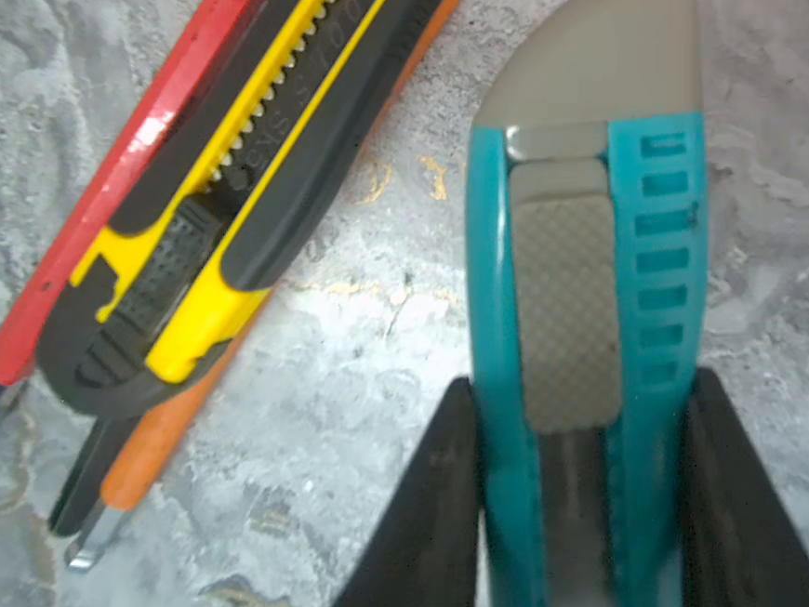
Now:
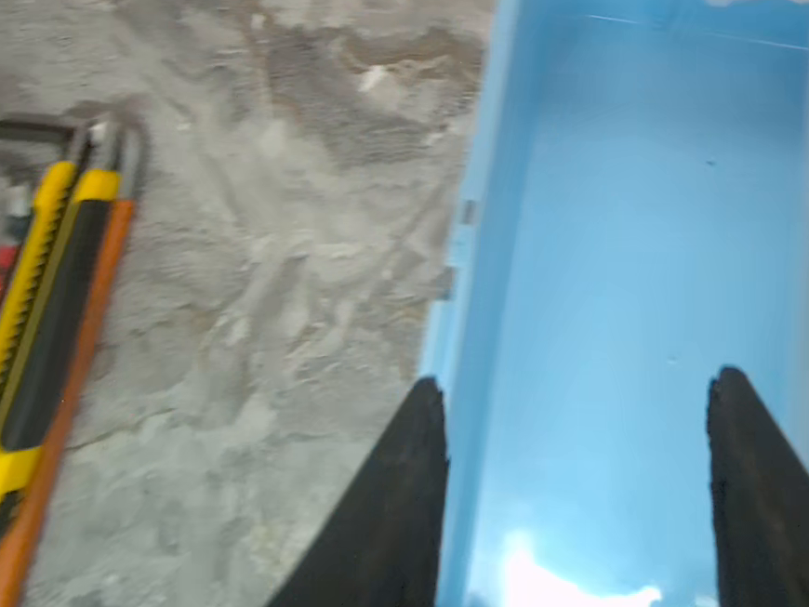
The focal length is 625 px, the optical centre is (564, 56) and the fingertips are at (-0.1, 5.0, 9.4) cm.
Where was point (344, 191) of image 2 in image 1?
out of view
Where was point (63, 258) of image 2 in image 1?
[384, 15]
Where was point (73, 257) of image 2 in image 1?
[397, 19]
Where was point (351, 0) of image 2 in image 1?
out of view
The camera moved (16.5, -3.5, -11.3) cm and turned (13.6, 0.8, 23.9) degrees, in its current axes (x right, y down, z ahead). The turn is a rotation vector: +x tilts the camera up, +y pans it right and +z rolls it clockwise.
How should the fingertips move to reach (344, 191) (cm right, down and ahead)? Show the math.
In image 1: out of view, so can't triangulate
Depth: about 27.0 cm
Right of the camera: about -9.5 cm
Down from the camera: about 5.5 cm
From the fingertips = (right, down, depth) - fingertips = (-9.5, 5.5, 27.0) - (-0.1, 5.0, 9.4) = (-9.4, 0.5, 17.6) cm
Would the fingertips close on that exact spot? no
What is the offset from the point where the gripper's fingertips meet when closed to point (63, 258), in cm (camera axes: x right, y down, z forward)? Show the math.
In image 1: (384, 15)
Lens distortion: small
With the camera's turn undone = (384, 15) rotated by (-13.6, -0.8, -23.9) degrees = (400, 242)
Shift in x = 400 - 63 = 337 px
Pixels from centre = 400 - 564 = -164 px
Depth = (focal length * move right - pixels from centre * move ahead) / shift = (625 * 16.5 - (-164) * (-11.3)) / 337 = (10312.5 - 1853.2) / 337 = 8459.3 / 337 = 25.1 cm
Right of the camera: about -20.1 cm
Down from the camera: about 7.7 cm
From the fingertips = (right, down, depth) - fingertips = (-20.1, 7.7, 25.1) - (-0.1, 5.0, 9.4) = (-20.0, 2.7, 15.7) cm
Would the fingertips close on that exact spot? no
